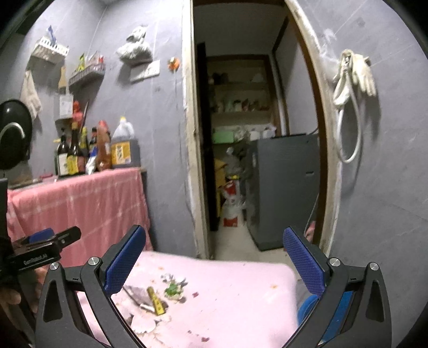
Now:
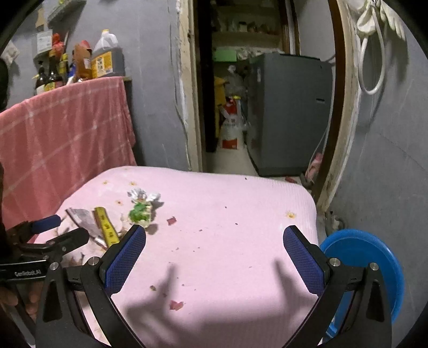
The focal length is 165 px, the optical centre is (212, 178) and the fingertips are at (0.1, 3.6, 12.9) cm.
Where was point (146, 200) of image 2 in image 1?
[176, 282]
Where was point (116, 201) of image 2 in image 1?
[150, 280]
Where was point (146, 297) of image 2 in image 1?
[185, 336]
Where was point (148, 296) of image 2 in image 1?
[186, 337]
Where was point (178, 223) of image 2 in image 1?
[200, 296]
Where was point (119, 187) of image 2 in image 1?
[151, 270]
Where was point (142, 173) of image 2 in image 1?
[166, 260]
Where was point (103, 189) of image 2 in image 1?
[136, 270]
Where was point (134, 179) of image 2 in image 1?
[162, 265]
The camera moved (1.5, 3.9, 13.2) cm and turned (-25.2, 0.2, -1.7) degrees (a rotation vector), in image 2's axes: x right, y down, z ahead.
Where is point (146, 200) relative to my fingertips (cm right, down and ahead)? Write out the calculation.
In image 1: (176, 282)
Lens distortion: too large to triangulate
Estimated depth ~ 22.1 cm
Right of the camera ~ -9.4 cm
Down from the camera ~ 3.2 cm
Offset = (right, down, depth) - fingertips = (-9.4, 3.2, 22.1) - (0.1, 3.6, 12.9) = (-9.5, -0.4, 9.2) cm
Between the fingers? no
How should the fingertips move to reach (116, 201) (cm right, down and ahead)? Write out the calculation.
In image 1: (150, 280)
Lens distortion: noticeable, but triangulation still works here
Without the rotation = (150, 280) rotated by (25.2, -0.2, 1.7) degrees = (157, 195)
Parallax in x = 157 - 116 = 41 px
Pixels from centre = 157 - 212 = -55 px
Depth = (focal length * move right - pixels from centre * move ahead) / parallax = (165 * 1.5 - (-55) * 13.2) / 41 = (247.5 - (-726)) / 41 = 973.5 / 41 = 23.7 cm
Right of the camera ~ -15.9 cm
Down from the camera ~ 3.9 cm
Offset = (right, down, depth) - fingertips = (-15.9, 3.9, 23.7) - (0.1, 3.6, 12.9) = (-16.0, 0.3, 10.8) cm
Between the fingers? no
